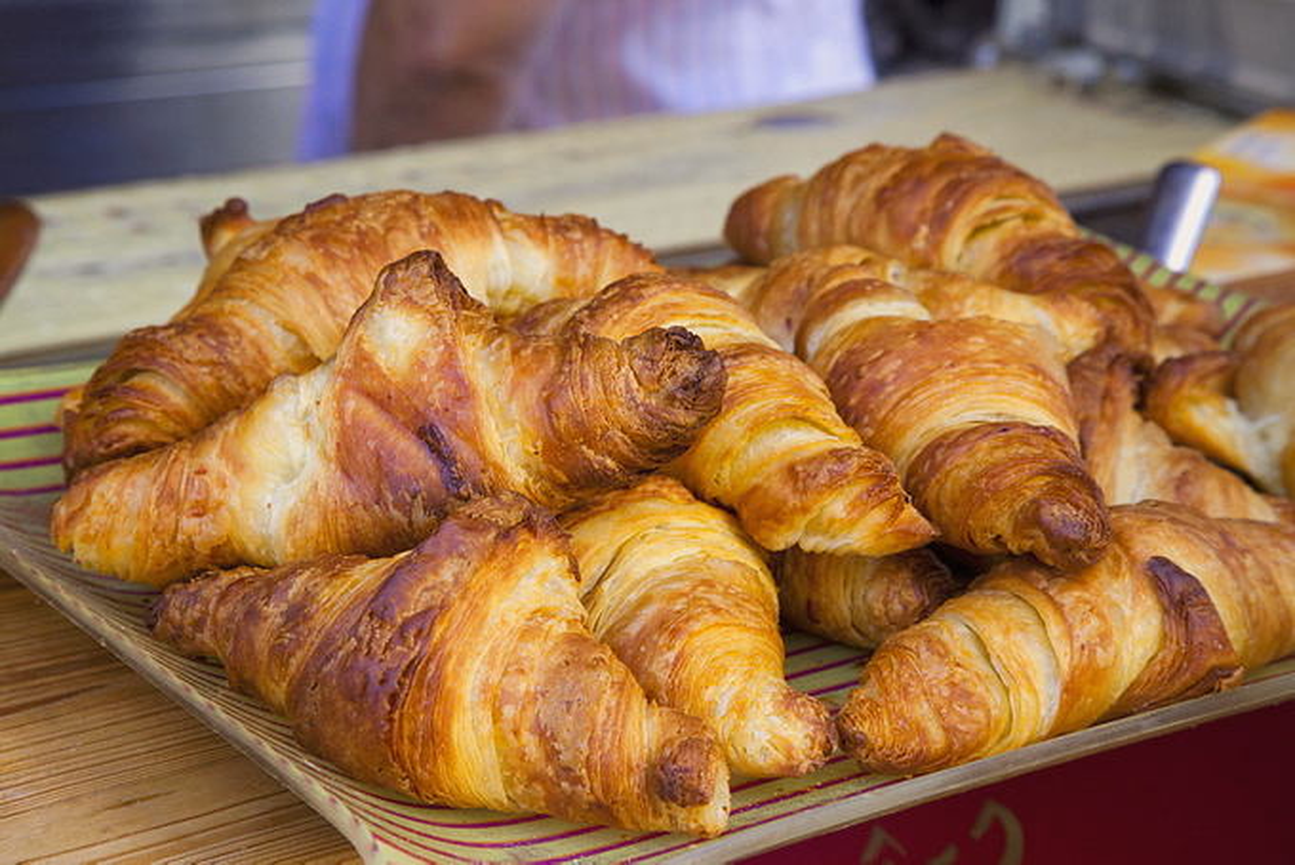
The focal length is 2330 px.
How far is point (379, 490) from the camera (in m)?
0.53
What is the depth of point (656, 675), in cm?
50.8
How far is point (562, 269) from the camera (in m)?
0.61
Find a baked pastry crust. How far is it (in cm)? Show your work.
Location: (397, 437)
Opposite edges: (54, 528), (717, 357)
Apparent size = √((717 - 54)² + (528 - 357)²) = 685 px
Actual size ≈ 15.6 cm
Distance from the camera = focal length × actual size / apparent size = 2330 × 15.6 / 685 = 53.1 cm
